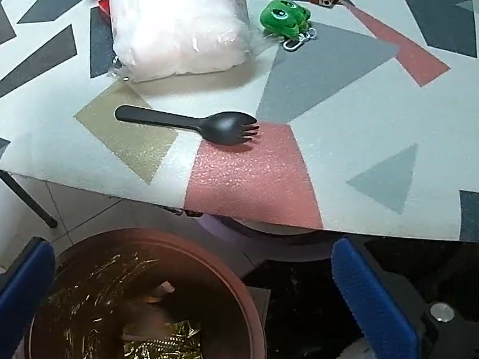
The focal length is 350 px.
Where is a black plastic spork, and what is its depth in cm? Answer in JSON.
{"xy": [189, 124], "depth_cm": 23.9}
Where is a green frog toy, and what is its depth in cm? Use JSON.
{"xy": [285, 17], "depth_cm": 27.3}
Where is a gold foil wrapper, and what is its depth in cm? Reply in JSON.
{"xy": [164, 358], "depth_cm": 47.3}
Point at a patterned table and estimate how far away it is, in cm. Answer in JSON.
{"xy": [392, 144], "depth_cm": 21.0}
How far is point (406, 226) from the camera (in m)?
0.180
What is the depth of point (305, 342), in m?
0.549
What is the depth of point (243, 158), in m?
0.220
